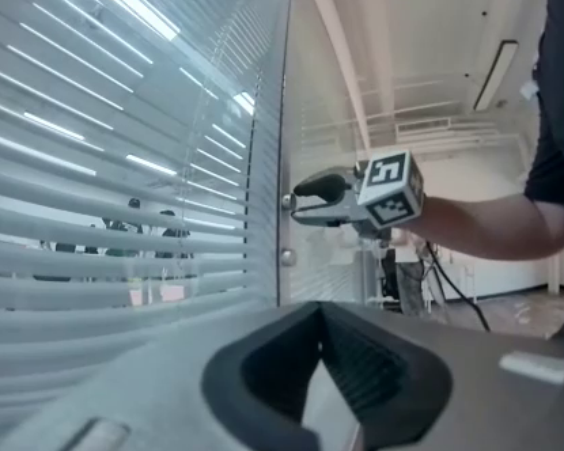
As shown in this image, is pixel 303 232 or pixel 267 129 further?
pixel 303 232

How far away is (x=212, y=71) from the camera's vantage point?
0.790 feet

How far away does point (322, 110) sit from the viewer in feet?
2.223

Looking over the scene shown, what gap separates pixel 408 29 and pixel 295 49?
2.180 metres

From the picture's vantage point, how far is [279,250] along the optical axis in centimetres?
33.8

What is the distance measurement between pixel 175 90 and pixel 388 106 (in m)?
3.383

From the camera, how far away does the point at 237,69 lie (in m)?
0.282

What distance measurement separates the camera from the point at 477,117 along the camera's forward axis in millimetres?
2031

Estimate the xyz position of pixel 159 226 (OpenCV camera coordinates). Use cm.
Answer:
(-12.3, 0.3, 19.5)

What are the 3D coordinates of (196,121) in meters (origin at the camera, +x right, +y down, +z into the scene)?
(-0.109, -0.125, 0.228)

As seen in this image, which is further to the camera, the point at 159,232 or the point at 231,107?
the point at 231,107

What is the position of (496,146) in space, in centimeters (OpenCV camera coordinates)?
(364.5, -127.5, 223.0)

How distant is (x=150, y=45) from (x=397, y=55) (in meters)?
2.803

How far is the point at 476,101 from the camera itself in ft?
4.886

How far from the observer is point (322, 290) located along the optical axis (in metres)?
0.572

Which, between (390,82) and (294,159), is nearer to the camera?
(294,159)

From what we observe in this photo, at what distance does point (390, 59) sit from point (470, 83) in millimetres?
1256

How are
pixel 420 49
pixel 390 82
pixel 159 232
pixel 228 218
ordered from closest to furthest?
pixel 159 232 → pixel 228 218 → pixel 420 49 → pixel 390 82

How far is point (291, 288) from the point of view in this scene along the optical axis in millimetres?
383

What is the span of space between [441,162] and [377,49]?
7.184 feet

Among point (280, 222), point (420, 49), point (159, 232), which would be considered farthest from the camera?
point (420, 49)

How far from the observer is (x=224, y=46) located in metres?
0.253

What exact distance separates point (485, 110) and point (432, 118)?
36.27 inches
